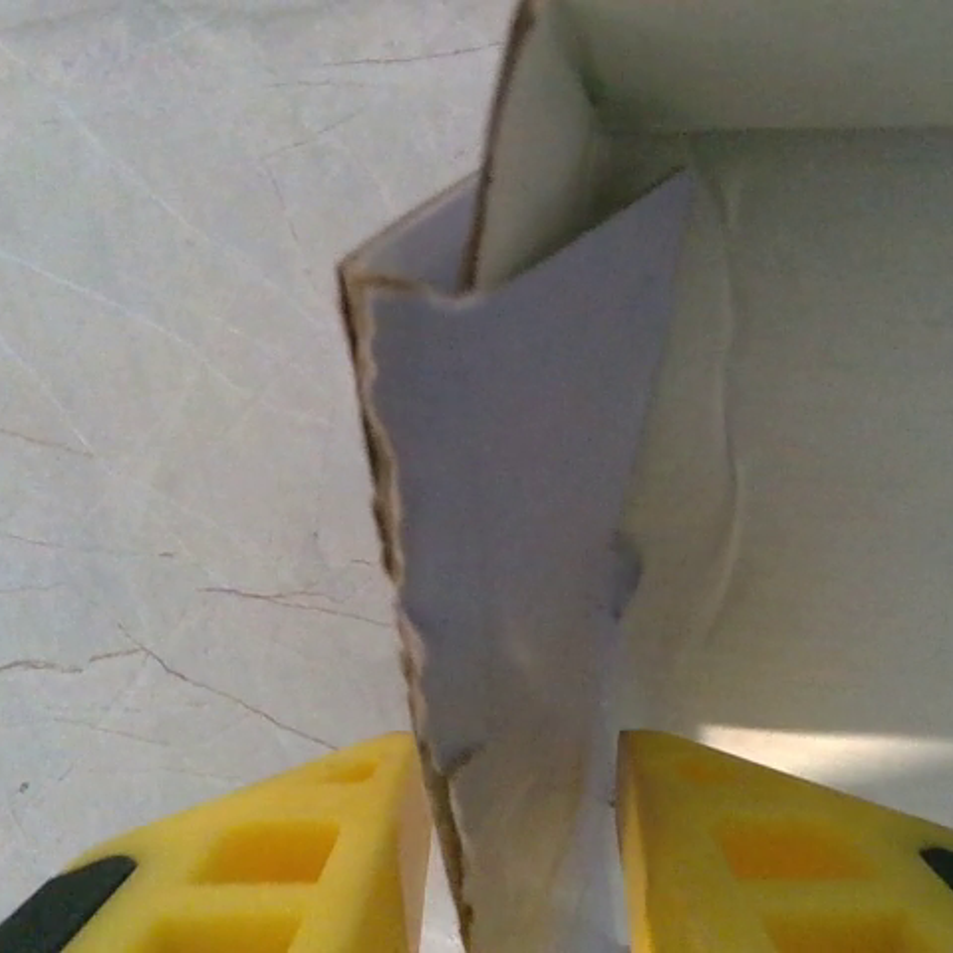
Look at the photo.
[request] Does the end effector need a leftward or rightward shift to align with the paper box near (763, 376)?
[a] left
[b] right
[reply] b
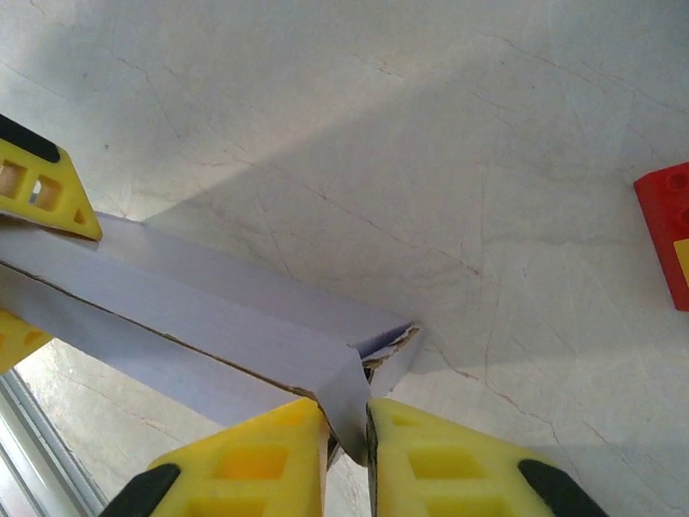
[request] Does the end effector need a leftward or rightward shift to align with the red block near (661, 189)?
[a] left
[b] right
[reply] b
